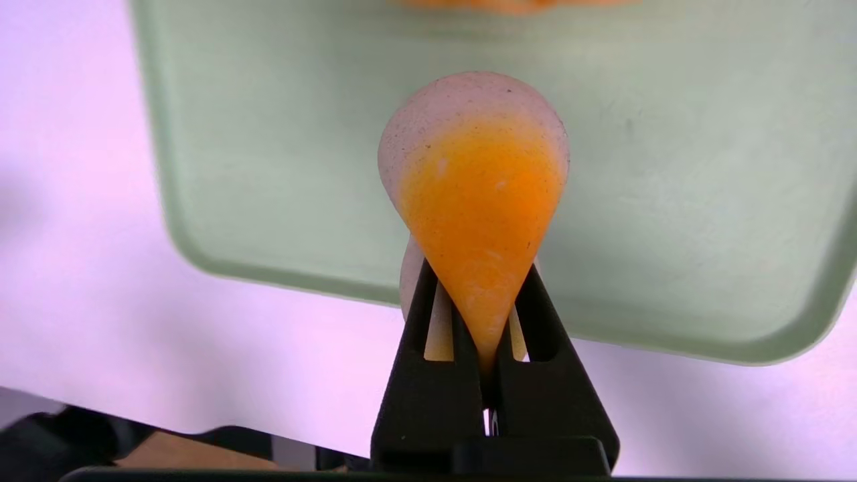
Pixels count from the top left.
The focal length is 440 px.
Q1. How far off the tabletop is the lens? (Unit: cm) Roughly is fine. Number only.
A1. 24

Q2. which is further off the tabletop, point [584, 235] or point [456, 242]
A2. point [456, 242]

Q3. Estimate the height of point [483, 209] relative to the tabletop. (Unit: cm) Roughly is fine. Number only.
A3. 16

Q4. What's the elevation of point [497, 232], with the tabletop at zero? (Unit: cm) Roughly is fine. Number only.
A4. 16

